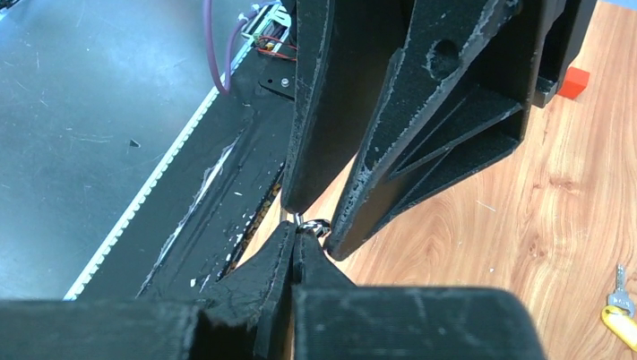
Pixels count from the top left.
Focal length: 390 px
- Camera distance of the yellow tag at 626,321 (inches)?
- The yellow tag at 626,321 sits about 14.5 in away.
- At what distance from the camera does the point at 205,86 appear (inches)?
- I'd say 19.1 in.
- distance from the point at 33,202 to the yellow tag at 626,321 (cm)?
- approx 62.2 cm
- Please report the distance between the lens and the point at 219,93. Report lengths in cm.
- The point at 219,93 sits about 48.0 cm away.
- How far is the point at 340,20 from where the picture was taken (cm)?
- About 11.3 cm from the camera.
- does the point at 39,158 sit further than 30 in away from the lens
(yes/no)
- No
